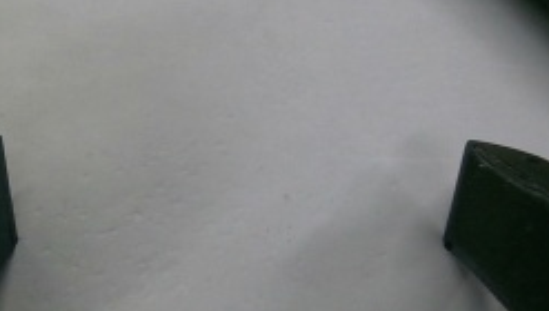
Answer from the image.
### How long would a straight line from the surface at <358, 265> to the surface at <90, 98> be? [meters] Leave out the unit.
0.07

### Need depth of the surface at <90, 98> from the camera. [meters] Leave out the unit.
0.11

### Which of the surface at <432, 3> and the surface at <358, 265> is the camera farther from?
surface at <432, 3>

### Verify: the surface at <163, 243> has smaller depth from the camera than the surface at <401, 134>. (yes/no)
yes

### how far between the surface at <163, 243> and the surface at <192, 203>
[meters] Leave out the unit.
0.01

